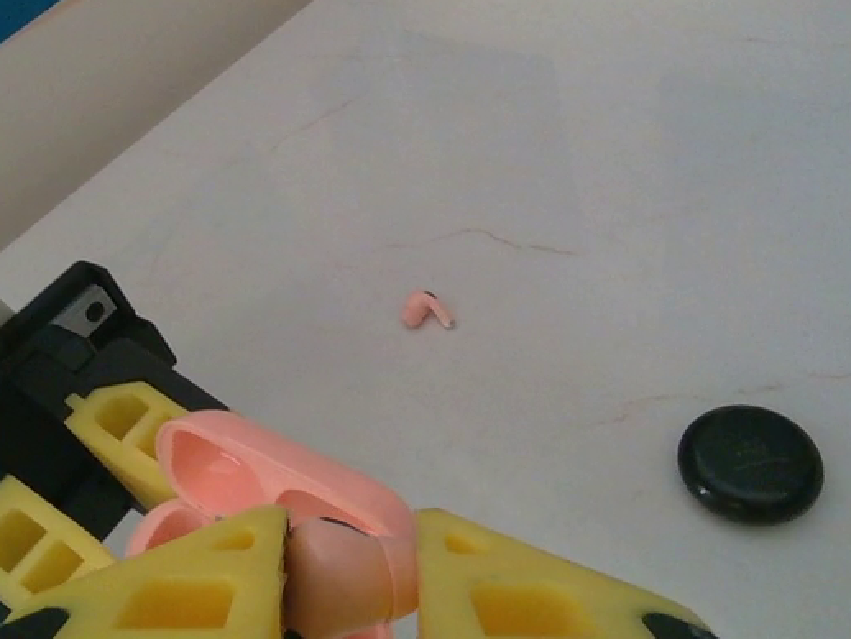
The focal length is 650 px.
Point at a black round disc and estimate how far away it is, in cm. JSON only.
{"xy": [749, 462], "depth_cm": 25.0}
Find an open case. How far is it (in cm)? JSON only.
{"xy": [252, 467], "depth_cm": 11.8}
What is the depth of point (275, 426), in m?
0.36
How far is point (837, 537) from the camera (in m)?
0.24
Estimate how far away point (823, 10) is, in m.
0.41
